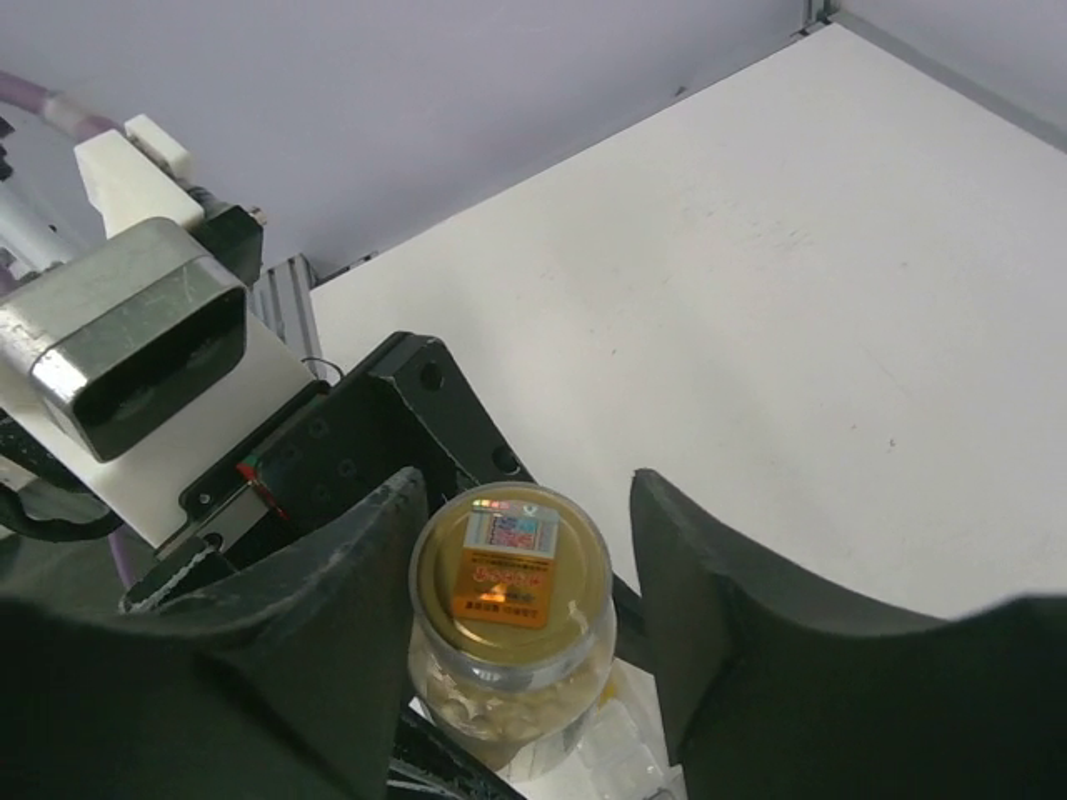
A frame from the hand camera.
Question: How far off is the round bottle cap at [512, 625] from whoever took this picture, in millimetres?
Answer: Looks like 116 mm.

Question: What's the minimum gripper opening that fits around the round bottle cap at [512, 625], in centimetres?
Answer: Best guess: 3.7 cm.

